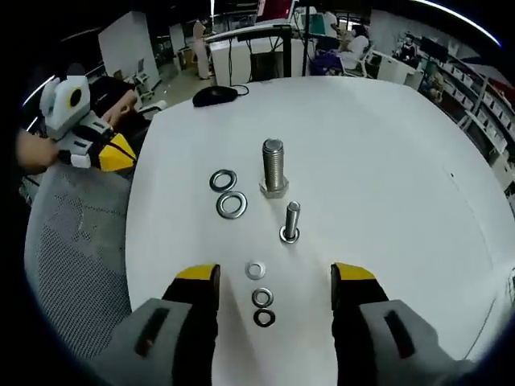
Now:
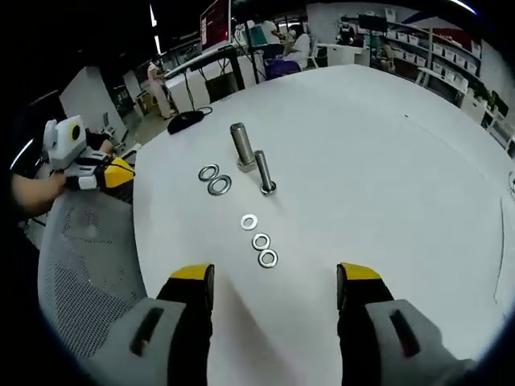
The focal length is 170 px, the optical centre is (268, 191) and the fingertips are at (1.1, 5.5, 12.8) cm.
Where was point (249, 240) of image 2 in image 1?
[251, 292]
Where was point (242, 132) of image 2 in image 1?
[278, 156]
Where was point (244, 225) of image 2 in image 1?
[249, 270]
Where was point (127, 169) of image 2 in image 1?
[126, 153]
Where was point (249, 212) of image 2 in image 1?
[258, 257]
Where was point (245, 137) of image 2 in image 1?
[279, 161]
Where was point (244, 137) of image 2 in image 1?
[278, 163]
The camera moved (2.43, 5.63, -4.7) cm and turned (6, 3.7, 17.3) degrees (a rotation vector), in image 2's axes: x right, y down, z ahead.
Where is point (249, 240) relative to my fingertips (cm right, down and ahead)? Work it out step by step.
Match in image 1: (251, 292)
Lens distortion: too large to triangulate
Estimated depth ≈ 17.2 cm
Right of the camera ≈ -2.0 cm
Down from the camera ≈ 5.2 cm
From the fingertips = (right, down, depth) - fingertips = (-2.0, 5.2, 17.2) - (1.1, 5.5, 12.8) = (-3.1, -0.3, 4.4) cm
Between the fingers? no
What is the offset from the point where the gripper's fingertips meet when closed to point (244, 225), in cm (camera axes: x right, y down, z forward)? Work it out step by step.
Match in image 1: (249, 270)
Lens distortion: too large to triangulate
Estimated depth ≈ 18.5 cm
Right of the camera = (x - centre x) · depth / focal length = (244 - 268) · 18.5 / 170 = -2.6 cm
Down from the camera = (y - centre y) · depth / focal length = (225 - 191) · 18.5 / 170 = 3.7 cm
From the fingertips = (right, down, depth) - fingertips = (-2.6, 3.7, 18.5) - (1.1, 5.5, 12.8) = (-3.7, -1.8, 5.7) cm
Between the fingers? no
